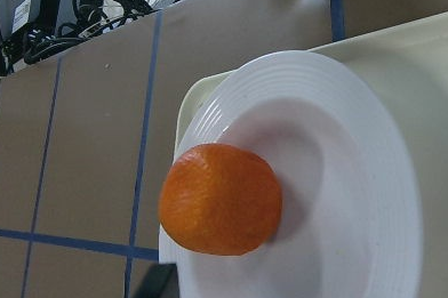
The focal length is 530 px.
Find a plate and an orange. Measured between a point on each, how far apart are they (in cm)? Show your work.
Plate: pixel (329, 287), depth ~ 32.1 cm
Orange: pixel (220, 206), depth ~ 31.4 cm
Gap across the image ~ 8.2 cm
Depth gap = 32.1 - 31.4 = 0.7 cm
Straight-line distance = sqrt(gap across the image**2 + depth gap**2) = sqrt(8.2**2 + 0.7**2) = 8.2 cm
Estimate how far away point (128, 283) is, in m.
0.479
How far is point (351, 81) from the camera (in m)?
0.306
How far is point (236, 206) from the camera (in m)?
0.320
